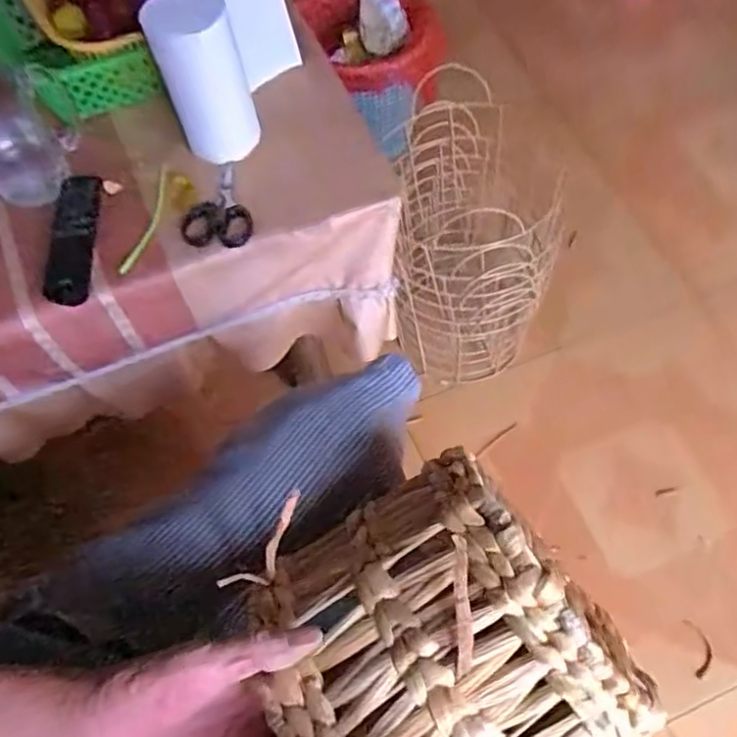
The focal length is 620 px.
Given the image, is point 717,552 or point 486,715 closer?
point 486,715

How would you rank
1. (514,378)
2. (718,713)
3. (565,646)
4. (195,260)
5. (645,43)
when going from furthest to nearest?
(645,43), (514,378), (718,713), (195,260), (565,646)

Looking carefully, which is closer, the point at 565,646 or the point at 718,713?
the point at 565,646

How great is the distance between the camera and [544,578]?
302mm

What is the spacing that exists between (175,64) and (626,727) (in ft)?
2.126

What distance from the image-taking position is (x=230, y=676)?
309 millimetres

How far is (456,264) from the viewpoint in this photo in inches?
30.55

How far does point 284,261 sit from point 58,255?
0.201 meters

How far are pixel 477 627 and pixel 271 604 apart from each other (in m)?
0.130

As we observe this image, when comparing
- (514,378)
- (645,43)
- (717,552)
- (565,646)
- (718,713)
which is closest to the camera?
(565,646)

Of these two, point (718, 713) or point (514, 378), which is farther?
point (514, 378)

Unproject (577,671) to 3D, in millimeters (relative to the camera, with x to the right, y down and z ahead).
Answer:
(109, 158, 292)

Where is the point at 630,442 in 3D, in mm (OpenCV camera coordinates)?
(421, 119, 941)

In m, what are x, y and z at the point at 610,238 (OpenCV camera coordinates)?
(0.476, -0.247, 1.217)

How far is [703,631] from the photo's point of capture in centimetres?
76.9

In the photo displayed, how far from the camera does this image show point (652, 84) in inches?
54.43

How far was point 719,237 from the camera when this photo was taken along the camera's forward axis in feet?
3.940

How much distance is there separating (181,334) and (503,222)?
554mm

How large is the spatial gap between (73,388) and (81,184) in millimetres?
200

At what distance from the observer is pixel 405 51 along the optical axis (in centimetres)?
113.4

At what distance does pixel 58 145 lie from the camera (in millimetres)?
666

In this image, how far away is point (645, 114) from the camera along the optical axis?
52.24 inches

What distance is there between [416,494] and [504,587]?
0.303ft
